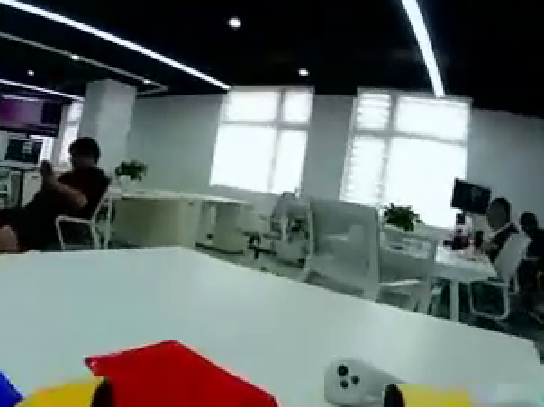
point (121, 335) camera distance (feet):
1.7
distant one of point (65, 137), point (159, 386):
point (65, 137)
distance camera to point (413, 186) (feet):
15.1
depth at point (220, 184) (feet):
18.4
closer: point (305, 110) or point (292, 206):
point (292, 206)
